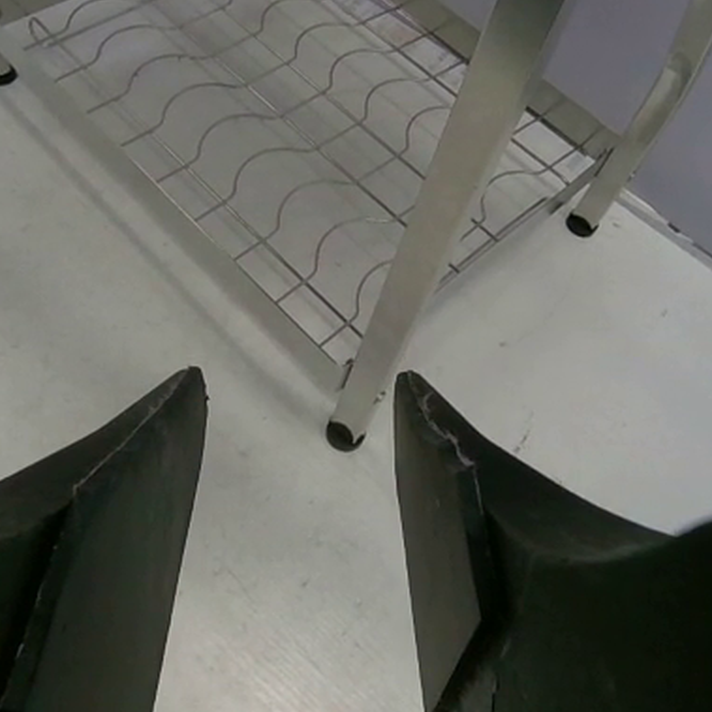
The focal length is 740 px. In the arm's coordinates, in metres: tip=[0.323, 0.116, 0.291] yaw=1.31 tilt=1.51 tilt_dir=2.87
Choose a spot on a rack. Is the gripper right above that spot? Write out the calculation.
Rack: pixel (339, 145)
Where the gripper would land: (229, 650)
Offset right in the picture: about 0.053 m
Offset up in the picture: about 0.359 m
Picture right, in the arm's axes = (cos(yaw), sin(yaw)) = (cos(1.31), sin(1.31)) = (0.258, 0.966)
Picture up, in the arm's axes = (-sin(yaw), cos(yaw)) = (-0.966, 0.258)
Move = offset right * picture right + offset up * picture up = 0.053 * (0.258, 0.966) + 0.359 * (-0.966, 0.258) = (-0.333, 0.144) m
Target = tip + move = (0.323, 0.116) + (-0.333, 0.144) = (-0.010, 0.260) m
Length of the move = sqrt((-0.333)^2 + 0.144^2) = 0.363 m
Lined up (within 0.02 m)? 0.363 >= 0.02, so no
